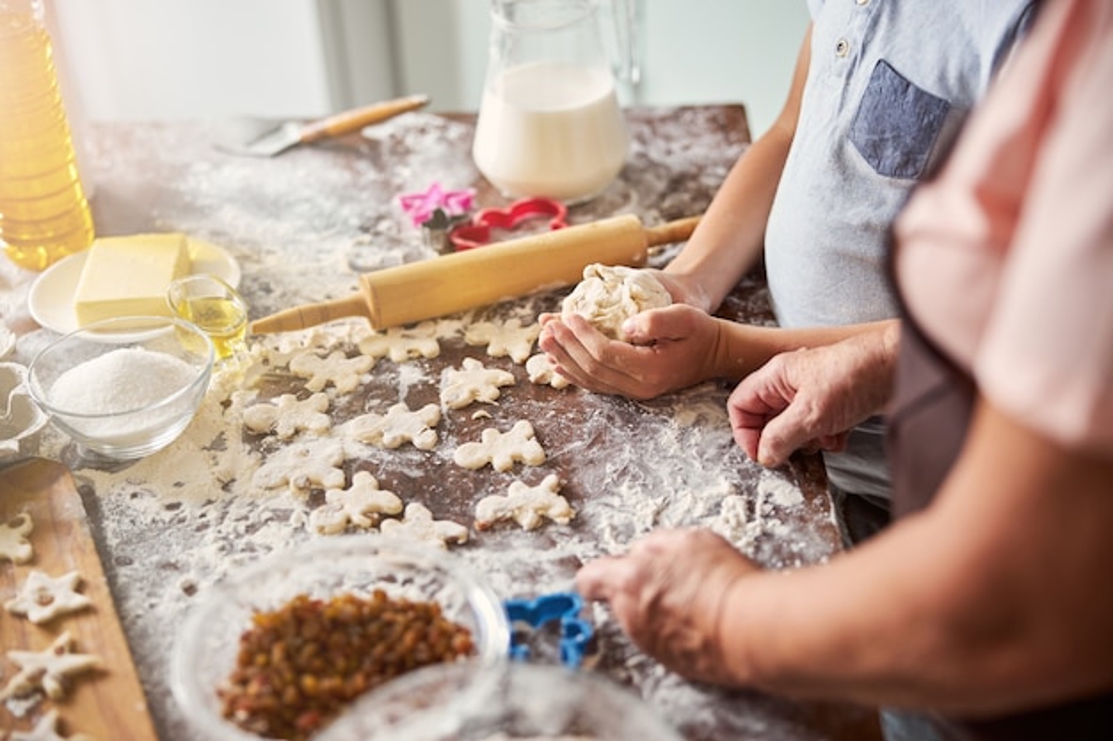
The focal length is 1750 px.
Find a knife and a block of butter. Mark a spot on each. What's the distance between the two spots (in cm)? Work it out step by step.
Knife: at (328, 127), depth: about 176.6 cm
Block of butter: at (130, 276), depth: about 149.4 cm
Gap in the image plane: about 21.2 cm
Depth gap = 176.6 - 149.4 = 27.2 cm
Distance = sqrt(gap in the image plane^2 + depth gap^2) = sqrt(21.2^2 + 27.2^2) = 34.5 cm
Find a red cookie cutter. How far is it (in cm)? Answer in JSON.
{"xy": [507, 221], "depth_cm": 162.6}
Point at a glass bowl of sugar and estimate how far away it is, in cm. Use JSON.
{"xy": [123, 382], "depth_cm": 135.4}
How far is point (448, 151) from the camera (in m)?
1.76
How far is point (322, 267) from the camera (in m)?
1.58
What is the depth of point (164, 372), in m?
1.37
